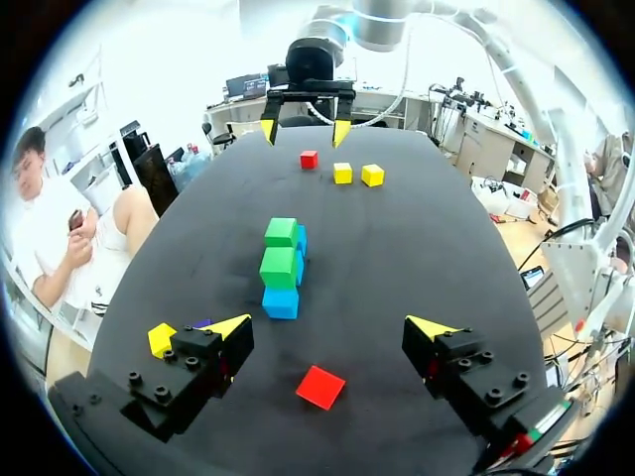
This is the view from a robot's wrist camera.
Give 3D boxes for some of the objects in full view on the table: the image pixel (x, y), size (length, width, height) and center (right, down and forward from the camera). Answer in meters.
blue cube: [278, 303]; [0.032, 0.022, 0.030]; [-0.037, 0.071, 0.206] m

